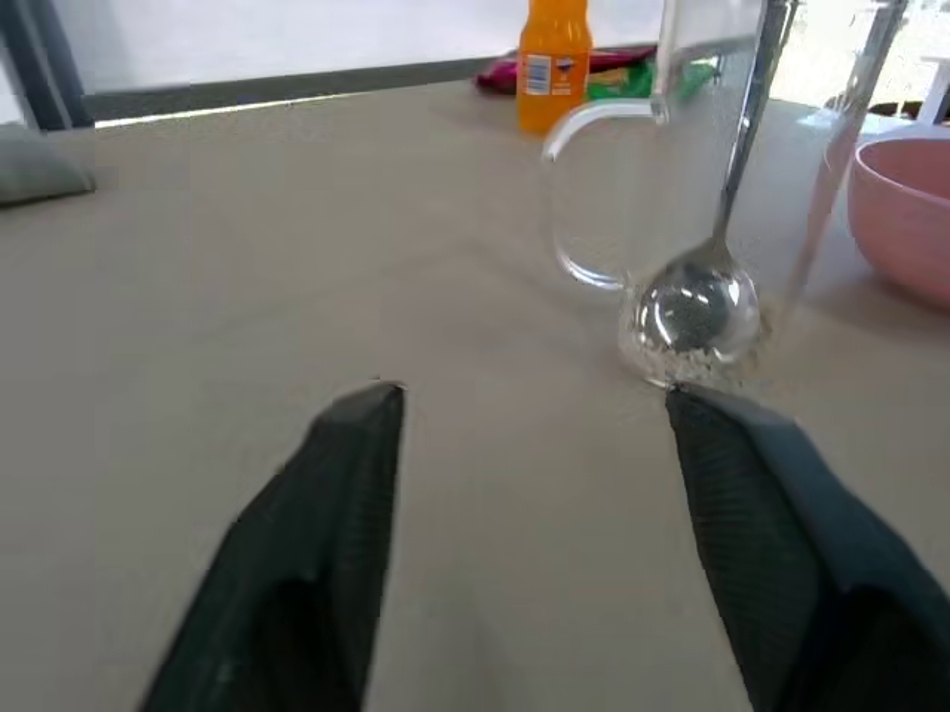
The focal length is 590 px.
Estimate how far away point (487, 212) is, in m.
0.359
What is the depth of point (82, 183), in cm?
36.6
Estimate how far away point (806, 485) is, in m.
0.065
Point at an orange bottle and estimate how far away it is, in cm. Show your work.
Position in the image: (555, 45)
Endpoints: (518, 65), (587, 67)
Size in pixels = √((587 − 518)² + (67 − 65)²) = 69 px
Physical size ≈ 5.9 cm
Distance from the camera = focal length × physical size ÷ size in pixels = 590 × 5.9 ÷ 69 = 50.4 cm
